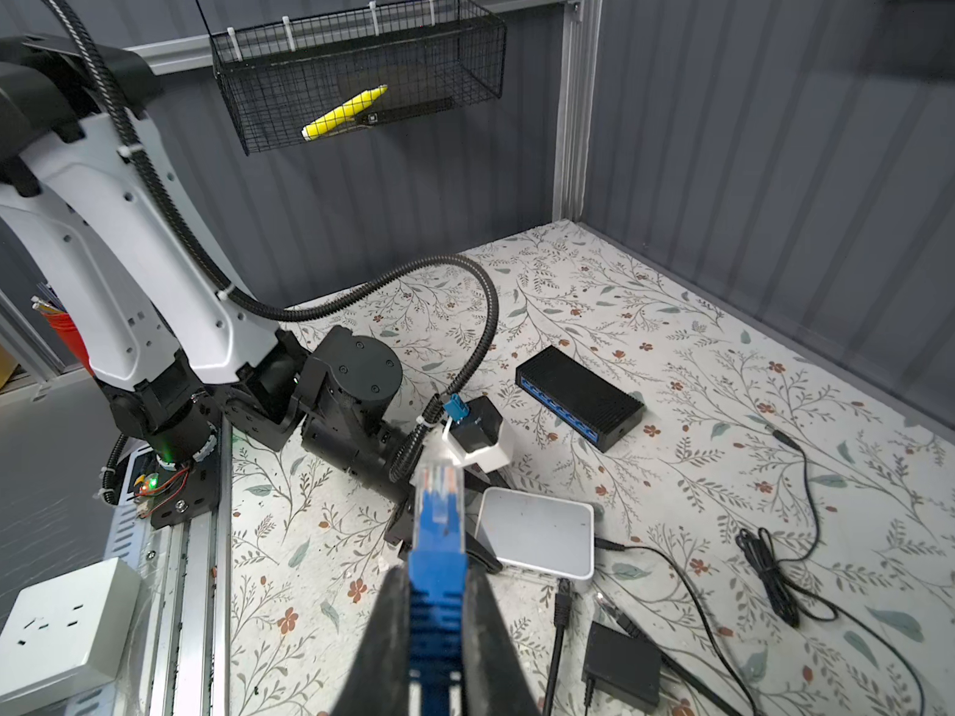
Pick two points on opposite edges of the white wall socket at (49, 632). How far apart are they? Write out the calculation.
Actual size ≈ 10.1 cm
Endpoints: (33, 585), (73, 696)
Apparent size = sqrt((73 - 33)^2 + (696 - 585)^2) = 118 px
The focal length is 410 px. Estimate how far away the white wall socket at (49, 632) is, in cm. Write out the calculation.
Depth = focal length * actual size / apparent size = 410 * 10.1 / 118 = 35.1 cm
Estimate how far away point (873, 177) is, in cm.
43.9
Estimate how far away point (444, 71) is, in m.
0.67
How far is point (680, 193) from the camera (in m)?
0.66
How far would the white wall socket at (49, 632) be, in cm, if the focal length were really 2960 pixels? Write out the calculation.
Depth = focal length * actual size / apparent size = 2960 * 10.1 / 118 = 253.4 cm
